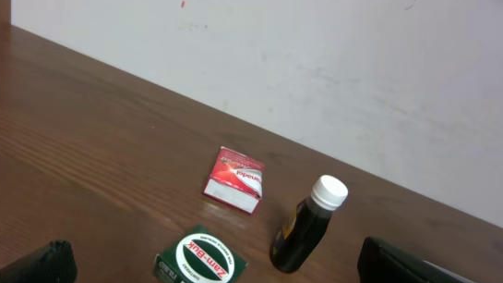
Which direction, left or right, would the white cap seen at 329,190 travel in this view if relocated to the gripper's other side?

left

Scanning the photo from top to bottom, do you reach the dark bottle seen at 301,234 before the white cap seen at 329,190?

no

